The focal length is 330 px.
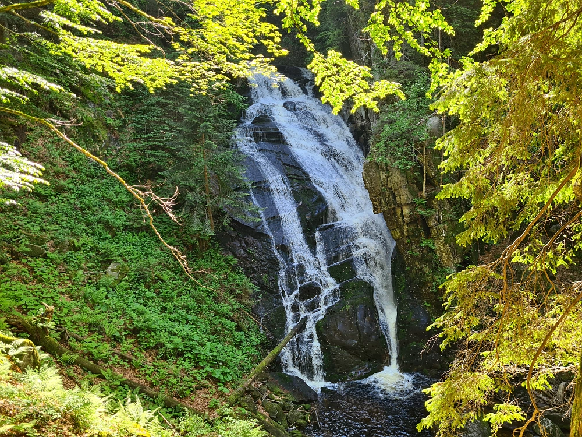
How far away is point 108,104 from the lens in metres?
14.0

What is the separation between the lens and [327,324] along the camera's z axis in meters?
11.7

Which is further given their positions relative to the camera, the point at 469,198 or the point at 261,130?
the point at 261,130

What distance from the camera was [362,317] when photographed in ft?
38.7

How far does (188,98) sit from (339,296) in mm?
9072

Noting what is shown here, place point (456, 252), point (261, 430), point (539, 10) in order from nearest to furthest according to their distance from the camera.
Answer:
1. point (539, 10)
2. point (261, 430)
3. point (456, 252)

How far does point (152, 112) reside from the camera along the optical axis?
43.8ft

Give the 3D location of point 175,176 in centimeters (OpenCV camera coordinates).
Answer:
(-403, -147, 1158)

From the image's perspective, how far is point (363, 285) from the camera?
12.8 meters

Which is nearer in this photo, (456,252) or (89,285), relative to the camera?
(89,285)

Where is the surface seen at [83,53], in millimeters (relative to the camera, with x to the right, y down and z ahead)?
(-3135, -2484, 5016)

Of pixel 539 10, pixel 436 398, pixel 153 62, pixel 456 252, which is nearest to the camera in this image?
pixel 539 10

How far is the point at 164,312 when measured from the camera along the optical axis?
926 cm

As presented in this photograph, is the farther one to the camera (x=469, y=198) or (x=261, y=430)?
(x=469, y=198)

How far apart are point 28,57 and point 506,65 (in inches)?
511

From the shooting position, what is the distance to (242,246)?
539 inches

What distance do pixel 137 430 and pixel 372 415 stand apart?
7.42 metres

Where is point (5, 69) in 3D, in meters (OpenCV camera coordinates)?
(-3.56, -1.86, 4.14)

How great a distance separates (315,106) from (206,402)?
57.7 ft

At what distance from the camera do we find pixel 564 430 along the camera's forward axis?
7531 millimetres

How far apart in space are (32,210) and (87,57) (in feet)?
20.1

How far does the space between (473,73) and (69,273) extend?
9.20 m

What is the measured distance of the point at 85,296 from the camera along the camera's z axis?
7.87 metres
